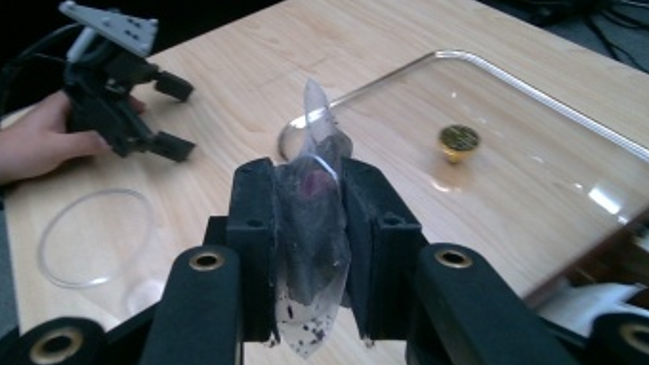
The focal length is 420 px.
width of the gold knob?
a) 0.030m
b) 0.063m
a)
What distance separates the gold knob from the camera?
a) 0.343m
b) 0.197m
a)
